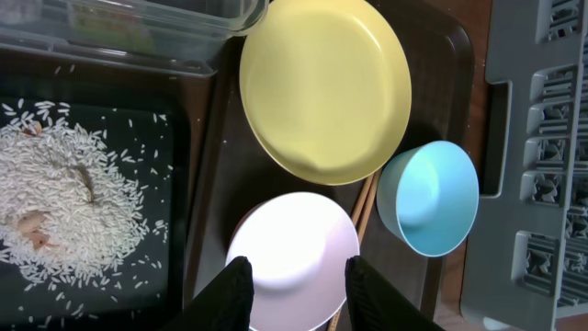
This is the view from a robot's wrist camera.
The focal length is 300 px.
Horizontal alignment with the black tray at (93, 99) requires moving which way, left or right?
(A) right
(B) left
B

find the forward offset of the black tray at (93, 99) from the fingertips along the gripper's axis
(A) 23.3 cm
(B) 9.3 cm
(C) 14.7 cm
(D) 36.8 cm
C

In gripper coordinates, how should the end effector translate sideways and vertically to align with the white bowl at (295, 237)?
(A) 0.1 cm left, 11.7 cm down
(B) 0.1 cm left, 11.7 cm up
A

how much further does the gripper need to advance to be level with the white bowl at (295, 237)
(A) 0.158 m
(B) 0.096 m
A

